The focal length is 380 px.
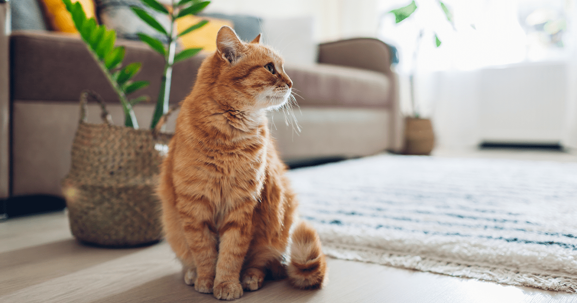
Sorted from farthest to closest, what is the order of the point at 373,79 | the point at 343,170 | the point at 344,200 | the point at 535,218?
the point at 373,79 → the point at 343,170 → the point at 344,200 → the point at 535,218

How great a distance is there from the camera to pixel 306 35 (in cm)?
280

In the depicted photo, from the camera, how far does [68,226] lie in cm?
111

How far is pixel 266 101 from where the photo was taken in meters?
0.71

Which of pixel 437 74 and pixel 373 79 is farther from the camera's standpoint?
pixel 437 74

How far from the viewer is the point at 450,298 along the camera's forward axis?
657mm

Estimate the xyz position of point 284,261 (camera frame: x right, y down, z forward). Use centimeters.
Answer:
(-1, 22, 75)

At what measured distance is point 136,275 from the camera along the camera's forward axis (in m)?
0.76

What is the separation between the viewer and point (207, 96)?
70 cm

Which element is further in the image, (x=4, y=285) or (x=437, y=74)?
(x=437, y=74)

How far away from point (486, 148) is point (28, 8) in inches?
147

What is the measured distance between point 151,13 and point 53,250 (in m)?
1.49

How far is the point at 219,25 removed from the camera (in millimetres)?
2391

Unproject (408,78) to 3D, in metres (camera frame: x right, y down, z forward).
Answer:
(1.25, -0.76, 3.96)

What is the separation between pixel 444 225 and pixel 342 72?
1.47m

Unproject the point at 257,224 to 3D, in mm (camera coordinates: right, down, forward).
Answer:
(-60, 140, 726)

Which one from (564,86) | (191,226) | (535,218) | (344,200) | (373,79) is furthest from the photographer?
(564,86)

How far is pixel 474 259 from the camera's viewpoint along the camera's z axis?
0.81 metres

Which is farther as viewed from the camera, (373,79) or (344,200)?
(373,79)

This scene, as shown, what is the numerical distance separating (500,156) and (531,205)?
191cm

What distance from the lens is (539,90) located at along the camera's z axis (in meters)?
3.37

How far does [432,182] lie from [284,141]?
2.43 ft

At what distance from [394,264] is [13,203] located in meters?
1.14
